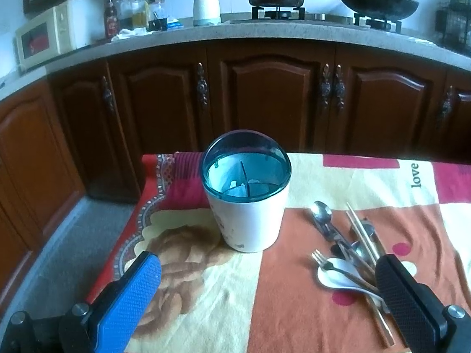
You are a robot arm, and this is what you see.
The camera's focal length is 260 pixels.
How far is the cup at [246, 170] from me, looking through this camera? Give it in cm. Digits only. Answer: 38.9
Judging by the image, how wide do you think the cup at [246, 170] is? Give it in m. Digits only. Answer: 0.100
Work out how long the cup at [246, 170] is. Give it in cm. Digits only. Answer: 17.7
